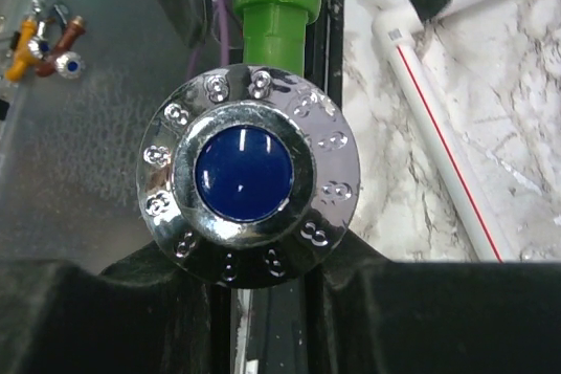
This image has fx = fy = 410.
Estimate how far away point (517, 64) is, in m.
0.372
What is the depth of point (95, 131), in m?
0.543
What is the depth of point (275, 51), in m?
0.114
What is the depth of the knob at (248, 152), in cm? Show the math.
Actual size: about 3.7 cm
Edges: (248, 65), (248, 287)
Size in the image = 287 - 65 = 222 px
Distance from the camera = focal length * actual size / size in the image = 410 * 3.7 / 222 = 6.8 cm
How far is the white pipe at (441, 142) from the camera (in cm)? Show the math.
Actual size: about 2.5 cm
Edges: (427, 149), (455, 136)
Size in the image = sqrt((455 - 427)^2 + (149 - 136)^2) = 31 px
Distance from the camera = focal length * actual size / size in the image = 410 * 2.5 / 31 = 33.1 cm
